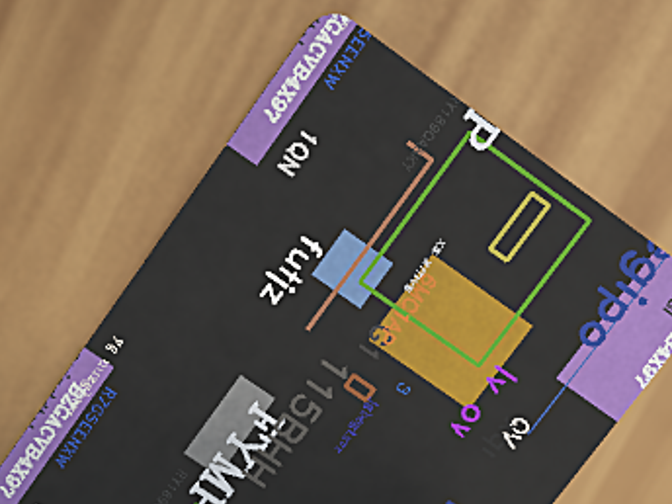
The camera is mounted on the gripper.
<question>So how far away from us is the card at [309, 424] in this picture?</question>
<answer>132mm</answer>
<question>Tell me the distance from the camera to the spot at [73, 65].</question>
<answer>124mm</answer>
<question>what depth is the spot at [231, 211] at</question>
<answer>128mm</answer>
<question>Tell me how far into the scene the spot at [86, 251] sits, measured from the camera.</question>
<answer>127mm</answer>
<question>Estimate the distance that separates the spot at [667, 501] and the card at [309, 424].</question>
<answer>43mm</answer>
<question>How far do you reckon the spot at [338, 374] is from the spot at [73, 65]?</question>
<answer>44mm</answer>
